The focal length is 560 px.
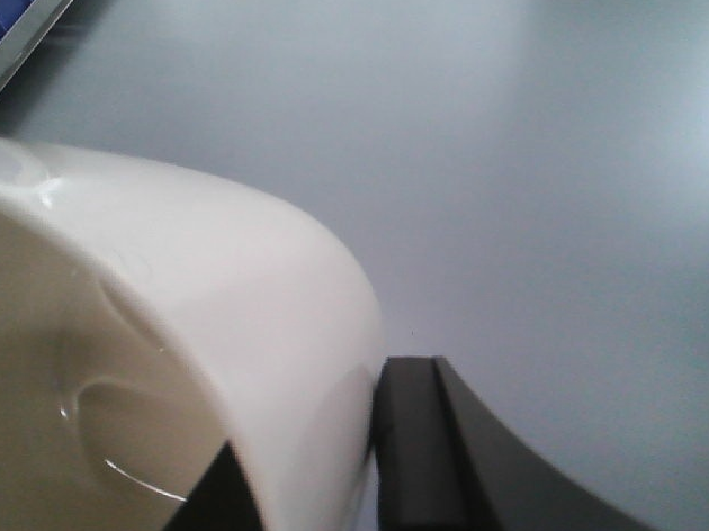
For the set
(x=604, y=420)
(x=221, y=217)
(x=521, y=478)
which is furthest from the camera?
(x=604, y=420)

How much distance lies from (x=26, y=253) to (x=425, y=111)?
1516mm

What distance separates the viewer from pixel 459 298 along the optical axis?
1.221 meters

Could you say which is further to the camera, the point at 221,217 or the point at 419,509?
the point at 221,217

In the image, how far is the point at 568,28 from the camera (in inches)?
64.79

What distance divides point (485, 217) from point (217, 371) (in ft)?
4.262

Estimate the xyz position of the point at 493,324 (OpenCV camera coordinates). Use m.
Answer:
(0.291, 0.124, 1.173)

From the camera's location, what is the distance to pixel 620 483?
3.195 ft

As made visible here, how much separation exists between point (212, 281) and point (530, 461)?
0.185 feet

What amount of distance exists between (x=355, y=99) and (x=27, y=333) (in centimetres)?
83.3

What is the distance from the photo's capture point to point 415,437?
0.096 meters

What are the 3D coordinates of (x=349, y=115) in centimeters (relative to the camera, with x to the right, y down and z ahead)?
(-1.4, -42.7, 156.5)

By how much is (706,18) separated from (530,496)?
192.4 cm

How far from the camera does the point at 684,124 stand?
1372 mm

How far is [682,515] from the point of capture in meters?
0.934

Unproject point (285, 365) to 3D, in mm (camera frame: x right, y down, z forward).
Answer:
(-11, 16, 89)

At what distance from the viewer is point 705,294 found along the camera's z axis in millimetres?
1127

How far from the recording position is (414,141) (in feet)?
4.958

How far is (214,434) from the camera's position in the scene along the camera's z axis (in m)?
0.155

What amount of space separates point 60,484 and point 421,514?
4.69 inches

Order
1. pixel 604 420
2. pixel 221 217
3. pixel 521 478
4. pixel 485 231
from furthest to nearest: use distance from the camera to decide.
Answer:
1. pixel 485 231
2. pixel 604 420
3. pixel 221 217
4. pixel 521 478

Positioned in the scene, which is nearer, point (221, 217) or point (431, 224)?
point (221, 217)

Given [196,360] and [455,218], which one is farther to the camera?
[455,218]
